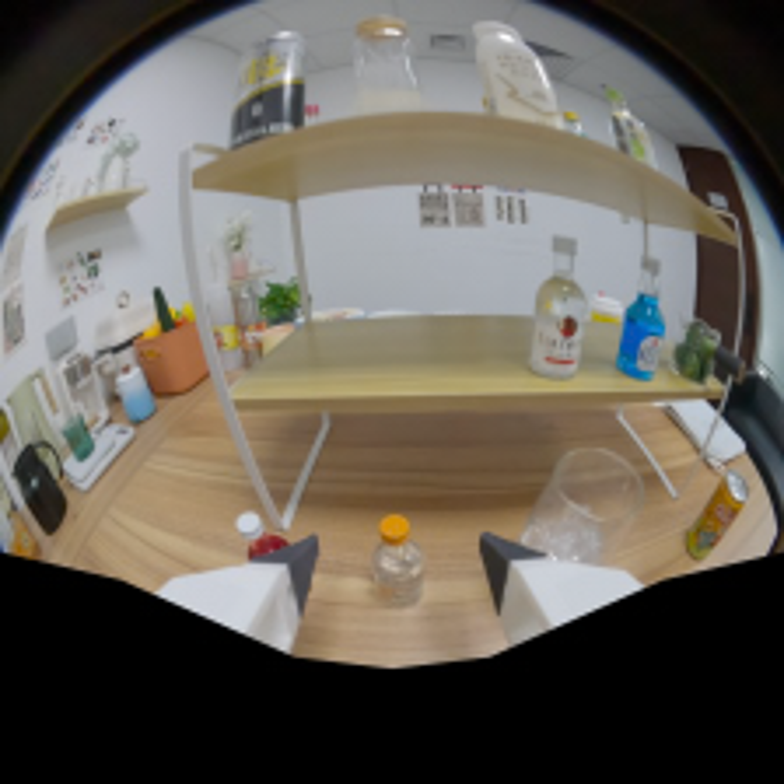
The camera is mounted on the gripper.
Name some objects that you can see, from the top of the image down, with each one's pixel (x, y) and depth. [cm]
1. clear liquor bottle: [561, 306]; 16.9 cm
2. blue liquid bottle: [642, 341]; 17.1 cm
3. orange basket: [173, 362]; 54.2 cm
4. wooden two-tier shelf: [418, 362]; 23.4 cm
5. clear glass pitcher: [589, 498]; 17.6 cm
6. red bottle with white cap: [253, 530]; 16.9 cm
7. clear bottle with orange cap: [397, 565]; 17.3 cm

